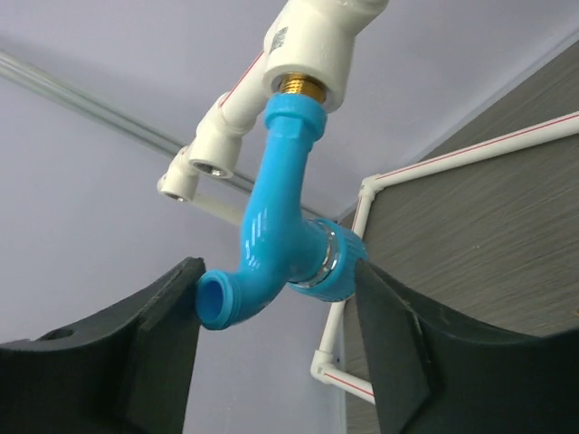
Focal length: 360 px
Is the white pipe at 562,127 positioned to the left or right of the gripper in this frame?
right

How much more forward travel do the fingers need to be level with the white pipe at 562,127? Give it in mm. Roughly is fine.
271

